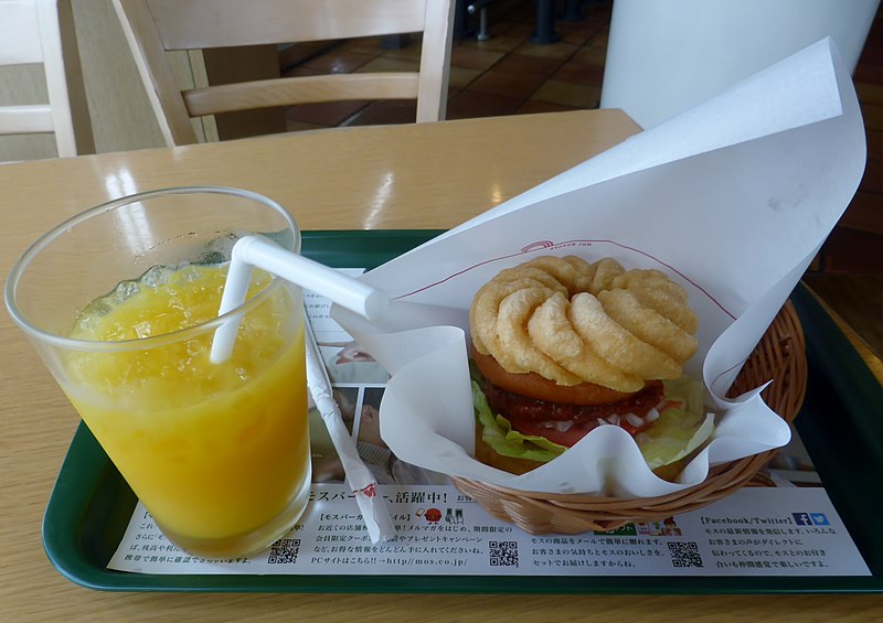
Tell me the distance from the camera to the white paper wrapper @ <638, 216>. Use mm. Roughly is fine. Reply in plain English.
From the lens, the white paper wrapper @ <638, 216> is about 435 mm away.

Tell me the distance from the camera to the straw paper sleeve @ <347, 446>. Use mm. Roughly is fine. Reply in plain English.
From the lens, the straw paper sleeve @ <347, 446> is about 398 mm away.

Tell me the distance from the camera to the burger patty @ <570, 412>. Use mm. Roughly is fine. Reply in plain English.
From the lens, the burger patty @ <570, 412> is about 403 mm away.

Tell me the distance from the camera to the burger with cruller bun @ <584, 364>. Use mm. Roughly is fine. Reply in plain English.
From the lens, the burger with cruller bun @ <584, 364> is about 378 mm away.

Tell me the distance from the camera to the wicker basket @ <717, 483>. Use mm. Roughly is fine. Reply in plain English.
From the lens, the wicker basket @ <717, 483> is about 353 mm away.

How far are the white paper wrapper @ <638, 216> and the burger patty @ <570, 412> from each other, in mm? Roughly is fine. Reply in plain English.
The direct distance between the white paper wrapper @ <638, 216> and the burger patty @ <570, 412> works out to 92 mm.

